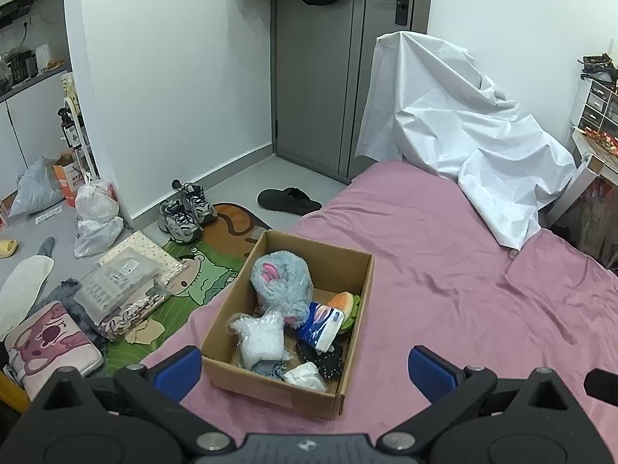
How much is the width of the smaller grey plush at <280, 275> in centimeters? Return JSON.
Answer:
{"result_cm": 7.0}
How much length does the smaller grey plush at <280, 275> have in centimeters? Return JSON.
Answer:
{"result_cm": 10.2}
From the camera, how far is the smaller grey plush at <280, 275> in centimeters? Return JSON.
Answer:
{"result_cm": 40.5}
From this vantage point, how far off is the pink bed sheet at <450, 290> in centimeters? Return JSON.
Answer:
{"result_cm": 46.0}
Which object, the white sheet at <433, 114> or the cardboard box at <336, 270>, has more distance to the camera? Return JSON.
Answer:
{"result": "white sheet"}
